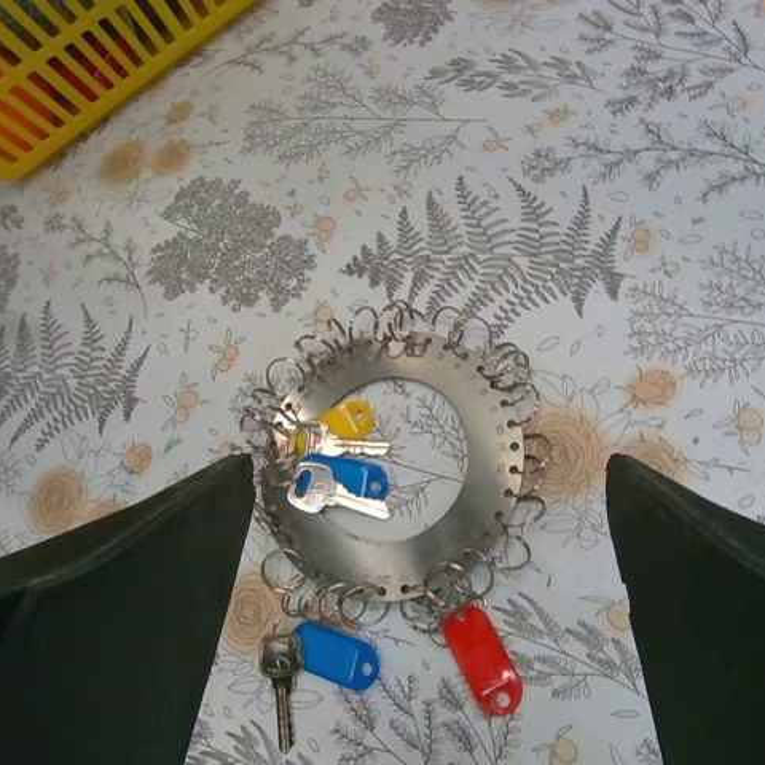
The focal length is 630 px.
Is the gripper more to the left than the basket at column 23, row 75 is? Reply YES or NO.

NO

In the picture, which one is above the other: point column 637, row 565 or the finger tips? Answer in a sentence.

In the picture, the finger tips are above point column 637, row 565.

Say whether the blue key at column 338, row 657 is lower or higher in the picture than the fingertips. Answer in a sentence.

The blue key at column 338, row 657 is lower in the picture.

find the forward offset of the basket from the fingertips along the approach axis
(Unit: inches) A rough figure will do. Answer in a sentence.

Counting only the direction the gripper points, the basket is ahead of the jaw tips by 13 inches.

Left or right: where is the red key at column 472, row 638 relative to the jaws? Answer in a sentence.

With respect to the fingers, the red key at column 472, row 638 is located on the right.

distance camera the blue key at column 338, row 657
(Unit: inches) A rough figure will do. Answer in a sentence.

From the viewpoint of this photo, the blue key at column 338, row 657 is 11 inches away.

